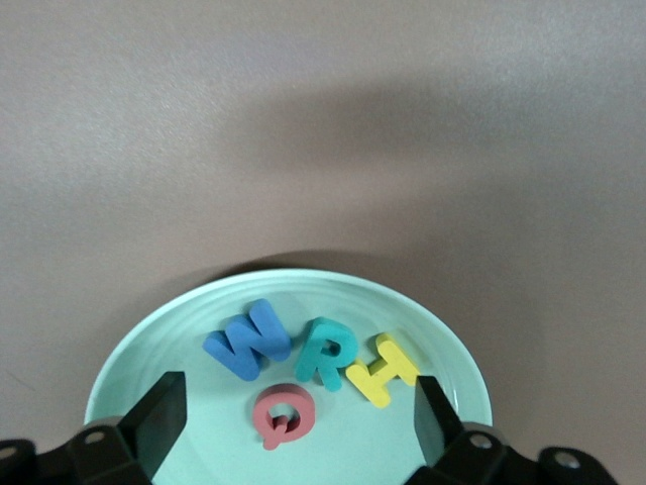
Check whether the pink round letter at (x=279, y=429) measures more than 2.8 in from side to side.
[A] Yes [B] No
B
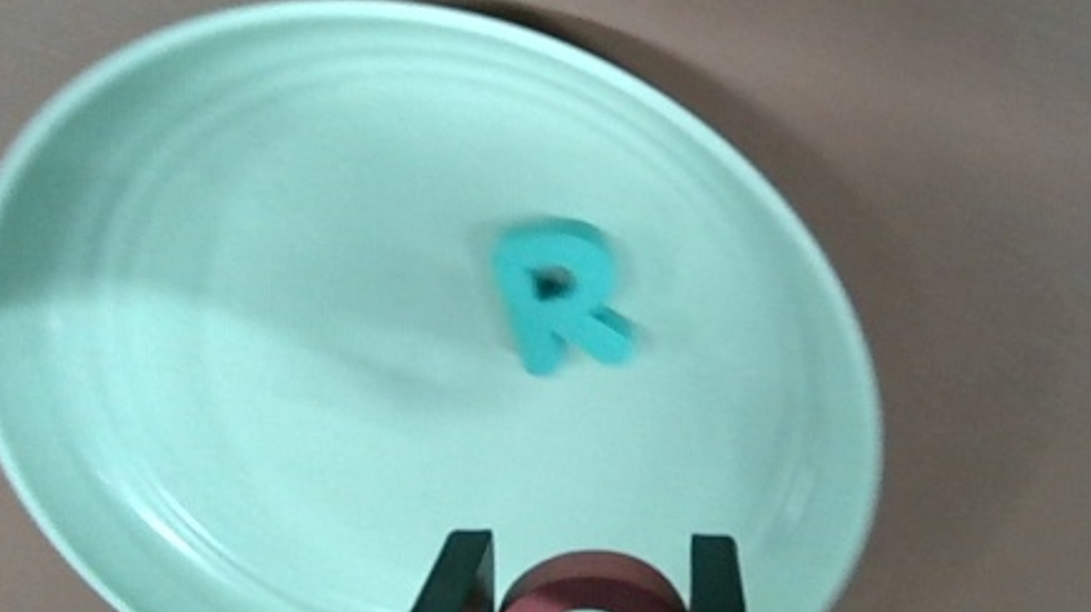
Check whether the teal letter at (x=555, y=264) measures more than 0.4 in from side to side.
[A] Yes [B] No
A
